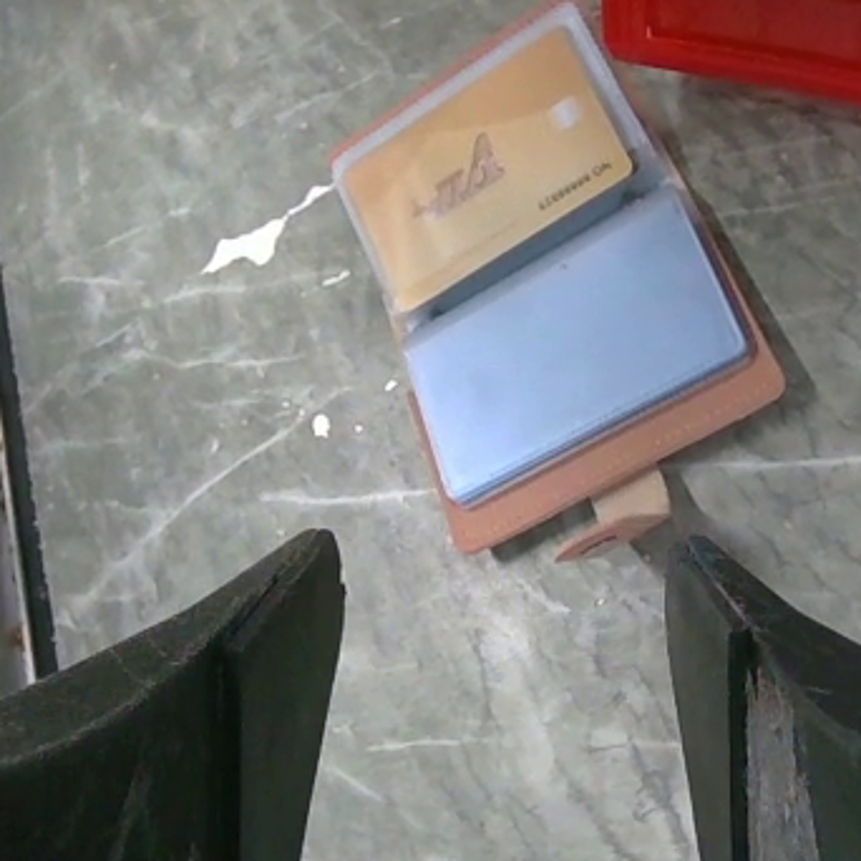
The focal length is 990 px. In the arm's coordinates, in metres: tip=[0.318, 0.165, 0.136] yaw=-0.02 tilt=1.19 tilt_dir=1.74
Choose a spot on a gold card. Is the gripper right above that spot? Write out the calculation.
Gold card: at (517, 149)
Where the gripper would land: (732, 611)
Offset right in the picture ~ -0.054 m
Offset up in the picture ~ 0.140 m
Picture right, in the arm's axes = (cos(yaw), sin(yaw)) = (cos(-0.02), sin(-0.02)) = (1.000, -0.020)
Picture up, in the arm's axes = (-sin(yaw), cos(yaw)) = (0.020, 1.000)
Move = offset right * picture right + offset up * picture up = -0.054 * (1.000, -0.020) + 0.140 * (0.020, 1.000) = (-0.051, 0.141) m
Target = tip + move = (0.318, 0.165) + (-0.051, 0.141) = (0.267, 0.306) m
Distance to move = sqrt((-0.051)**2 + 0.141**2) = 0.150 m
Lined up (within 0.02 m)? 0.150 >= 0.02, so no
